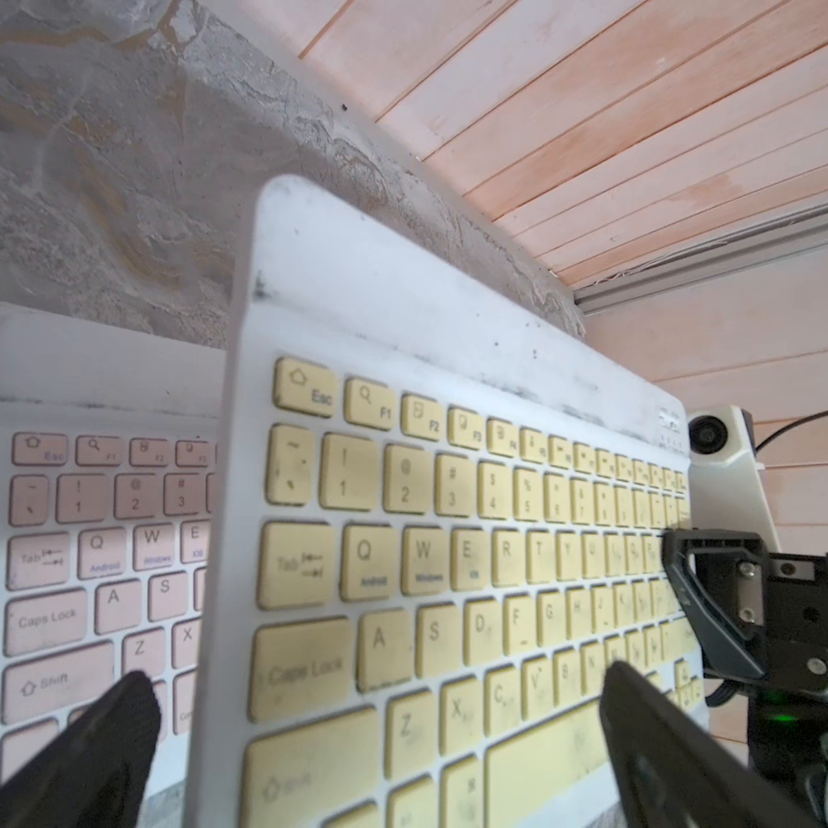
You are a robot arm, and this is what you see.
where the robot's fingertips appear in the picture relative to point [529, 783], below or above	above
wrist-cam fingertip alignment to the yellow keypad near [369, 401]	0 cm left; 5 cm up
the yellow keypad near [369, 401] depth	10 cm
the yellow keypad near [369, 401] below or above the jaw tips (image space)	above
